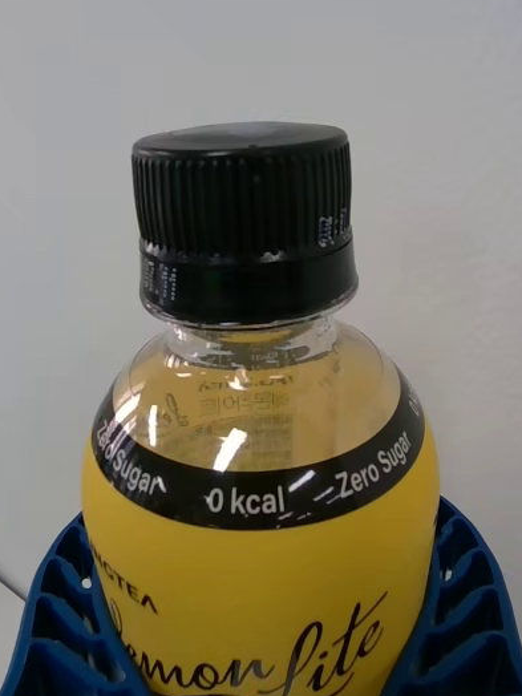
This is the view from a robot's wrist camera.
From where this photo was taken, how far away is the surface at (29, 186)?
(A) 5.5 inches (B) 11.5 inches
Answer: B
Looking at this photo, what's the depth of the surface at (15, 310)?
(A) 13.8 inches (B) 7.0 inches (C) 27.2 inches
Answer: A
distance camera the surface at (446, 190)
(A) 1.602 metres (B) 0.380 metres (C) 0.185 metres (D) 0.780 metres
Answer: C
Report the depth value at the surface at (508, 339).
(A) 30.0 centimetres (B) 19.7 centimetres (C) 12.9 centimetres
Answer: B
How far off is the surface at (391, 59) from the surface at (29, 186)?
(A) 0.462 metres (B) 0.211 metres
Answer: B
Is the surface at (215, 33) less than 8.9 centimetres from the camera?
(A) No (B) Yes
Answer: A
